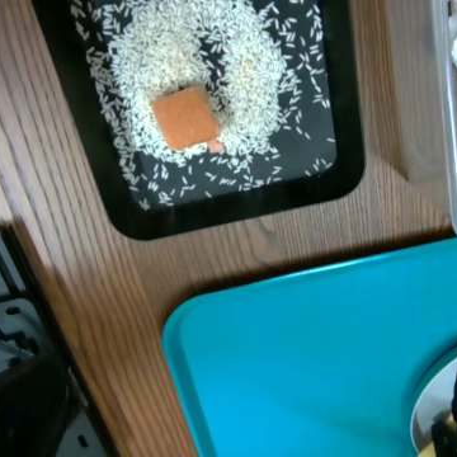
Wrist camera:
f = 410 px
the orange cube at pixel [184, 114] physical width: 3.7 cm
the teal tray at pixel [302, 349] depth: 39.3 cm
